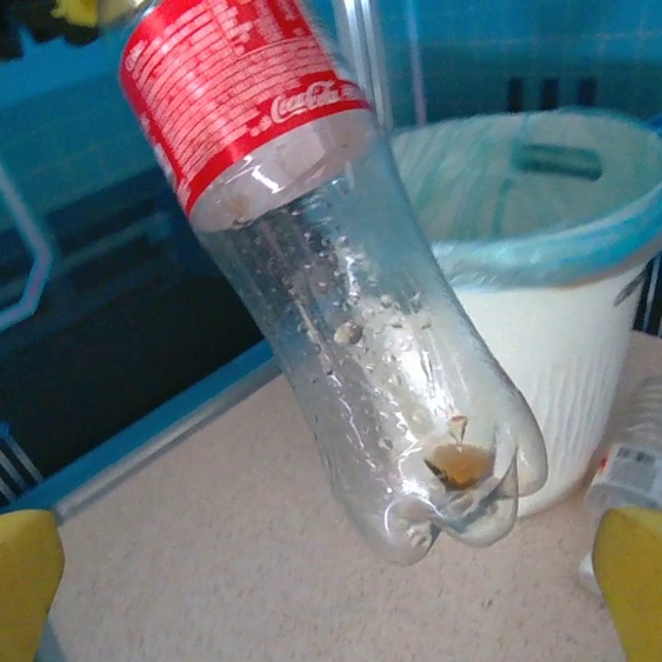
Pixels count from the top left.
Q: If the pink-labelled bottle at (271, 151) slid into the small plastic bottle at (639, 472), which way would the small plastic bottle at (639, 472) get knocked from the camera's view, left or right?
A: Right.
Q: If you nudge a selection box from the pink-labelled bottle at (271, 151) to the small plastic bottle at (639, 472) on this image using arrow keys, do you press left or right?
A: Right.
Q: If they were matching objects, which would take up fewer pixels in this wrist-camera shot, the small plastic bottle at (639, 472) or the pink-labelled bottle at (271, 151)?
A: The small plastic bottle.
